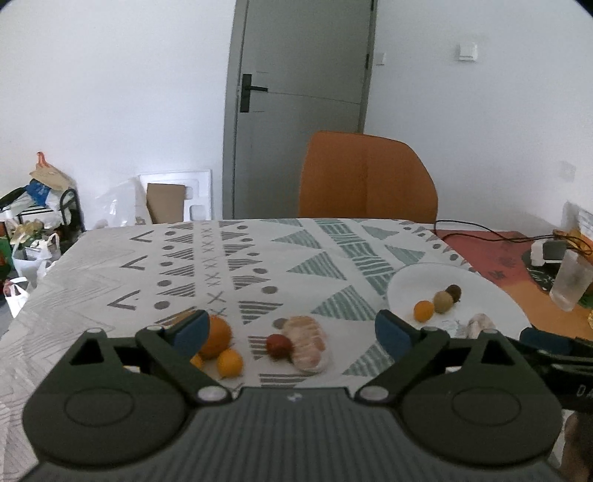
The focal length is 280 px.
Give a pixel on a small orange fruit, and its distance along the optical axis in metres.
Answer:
[424, 310], 0.283 metres

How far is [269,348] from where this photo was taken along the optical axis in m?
0.237

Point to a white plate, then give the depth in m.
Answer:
(493,296), 0.303 m

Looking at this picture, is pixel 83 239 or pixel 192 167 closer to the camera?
pixel 83 239

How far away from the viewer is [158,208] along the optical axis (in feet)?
4.950

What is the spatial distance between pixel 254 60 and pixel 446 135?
43.16 inches

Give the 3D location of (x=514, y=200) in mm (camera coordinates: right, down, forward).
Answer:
(753, -162, 709)

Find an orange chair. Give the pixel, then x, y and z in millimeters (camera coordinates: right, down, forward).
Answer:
(367, 178), at (225, -214, 809)

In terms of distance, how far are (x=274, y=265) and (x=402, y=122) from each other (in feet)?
4.206

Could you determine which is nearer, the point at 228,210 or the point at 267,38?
the point at 267,38

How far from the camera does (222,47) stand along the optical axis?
1216mm

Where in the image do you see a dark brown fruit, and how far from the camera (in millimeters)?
(453, 293), 317 millimeters

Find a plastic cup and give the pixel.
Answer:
(570,282)

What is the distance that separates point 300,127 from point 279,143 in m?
0.164

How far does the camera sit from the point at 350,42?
135.5 centimetres

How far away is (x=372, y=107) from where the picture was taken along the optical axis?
152.5 centimetres

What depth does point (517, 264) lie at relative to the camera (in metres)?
0.473

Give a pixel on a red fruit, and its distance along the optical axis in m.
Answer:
(279, 345), 0.238 m

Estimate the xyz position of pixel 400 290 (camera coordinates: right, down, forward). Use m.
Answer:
(0.124, 0.049, 0.304)

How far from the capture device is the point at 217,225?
47.1cm

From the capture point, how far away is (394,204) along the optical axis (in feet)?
2.691

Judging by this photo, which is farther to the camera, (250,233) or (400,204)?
(400,204)

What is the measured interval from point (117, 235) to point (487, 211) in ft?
3.674
